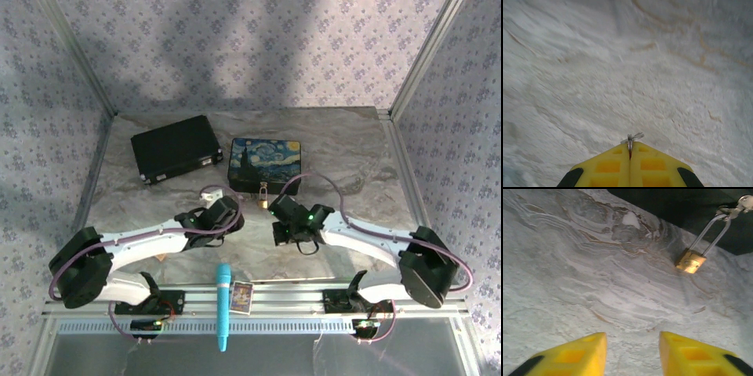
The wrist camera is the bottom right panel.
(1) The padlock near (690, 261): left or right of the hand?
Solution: right
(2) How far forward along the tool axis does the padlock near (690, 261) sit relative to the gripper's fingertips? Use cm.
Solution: 10.7
